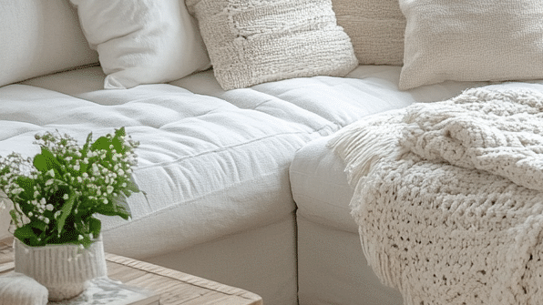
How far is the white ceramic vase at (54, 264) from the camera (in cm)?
207.8
